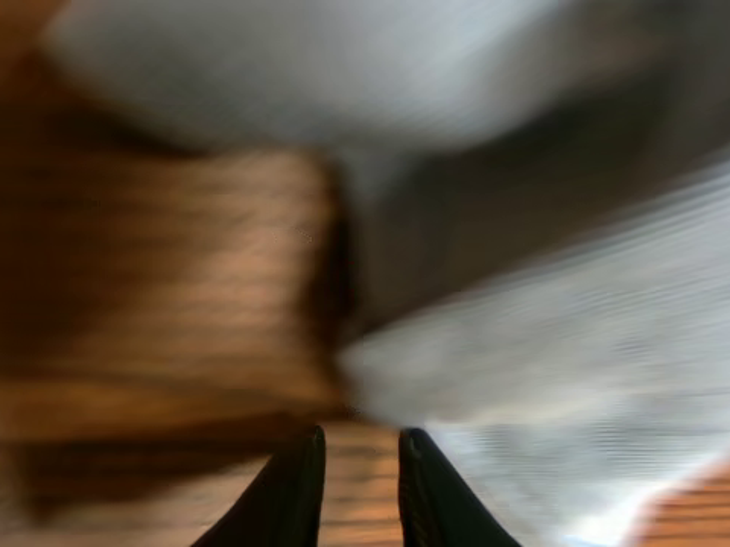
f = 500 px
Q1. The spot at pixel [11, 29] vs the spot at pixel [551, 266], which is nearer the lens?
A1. The spot at pixel [11, 29]

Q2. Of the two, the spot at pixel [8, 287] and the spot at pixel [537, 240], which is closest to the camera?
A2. The spot at pixel [8, 287]

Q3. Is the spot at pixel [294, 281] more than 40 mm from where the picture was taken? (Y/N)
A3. Y

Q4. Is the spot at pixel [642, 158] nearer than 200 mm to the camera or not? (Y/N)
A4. Y

